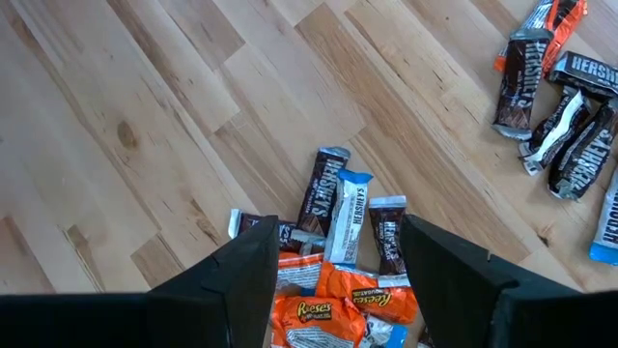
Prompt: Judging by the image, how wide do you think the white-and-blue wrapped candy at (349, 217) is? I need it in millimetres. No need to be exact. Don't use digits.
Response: Twenty-five millimetres

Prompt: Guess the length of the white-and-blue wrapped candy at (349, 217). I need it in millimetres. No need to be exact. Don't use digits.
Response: Eighty millimetres

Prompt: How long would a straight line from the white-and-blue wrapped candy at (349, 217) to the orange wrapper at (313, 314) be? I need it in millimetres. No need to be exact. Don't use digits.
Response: Eighty-three millimetres

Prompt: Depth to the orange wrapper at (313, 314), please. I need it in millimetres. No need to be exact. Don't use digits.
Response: Two hundred fifty-three millimetres

